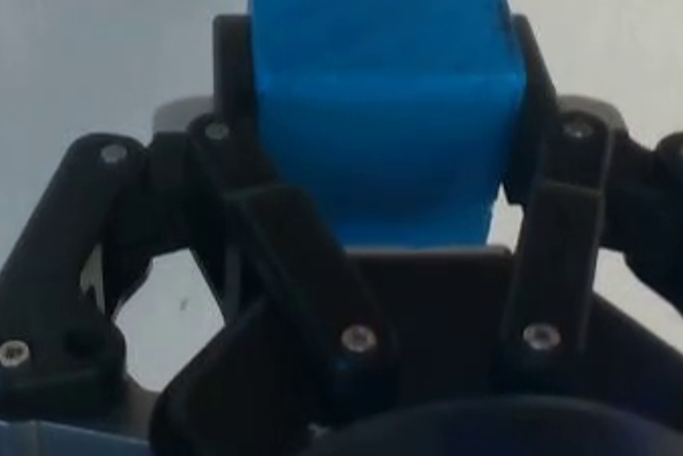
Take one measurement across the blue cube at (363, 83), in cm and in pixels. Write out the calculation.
Real size ≈ 4.1 cm
Opposite edges: (256, 83), (524, 83)
Apparent size = 524 − 256 = 268 px
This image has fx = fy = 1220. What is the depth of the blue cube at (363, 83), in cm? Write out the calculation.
Distance = focal length × real size ÷ apparent size = 1220 × 4.1 ÷ 268 = 18.7 cm
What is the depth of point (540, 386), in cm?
13.0
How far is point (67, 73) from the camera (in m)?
0.436
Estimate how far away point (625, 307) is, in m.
0.512
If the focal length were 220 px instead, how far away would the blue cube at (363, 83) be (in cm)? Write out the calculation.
Distance = focal length × real size ÷ apparent size = 220 × 4.1 ÷ 268 = 3.4 cm
